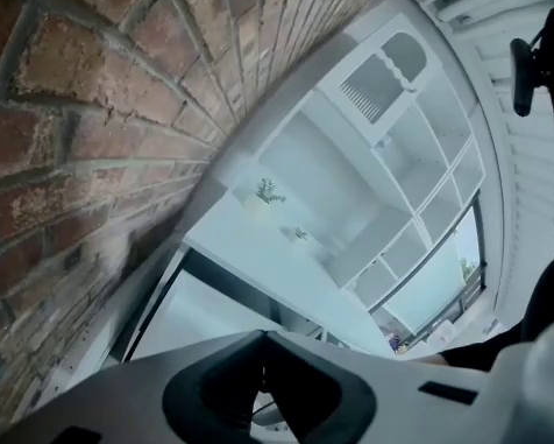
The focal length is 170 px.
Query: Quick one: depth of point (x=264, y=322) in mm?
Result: 439
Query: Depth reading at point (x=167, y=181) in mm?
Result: 383
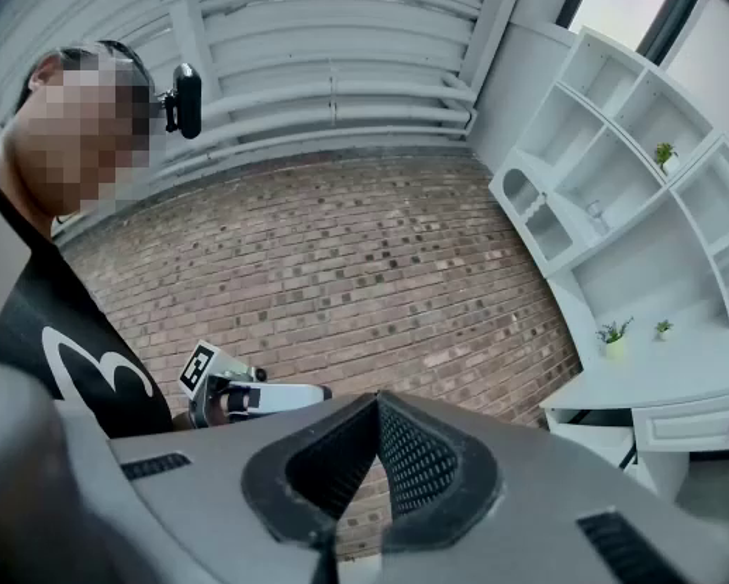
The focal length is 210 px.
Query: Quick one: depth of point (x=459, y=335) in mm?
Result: 881
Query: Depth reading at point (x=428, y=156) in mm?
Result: 1378
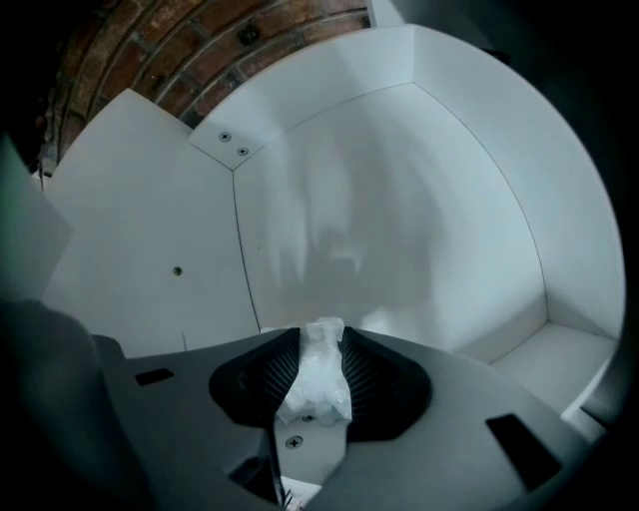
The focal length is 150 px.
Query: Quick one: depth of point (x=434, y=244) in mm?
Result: 146
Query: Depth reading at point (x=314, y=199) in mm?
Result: 203
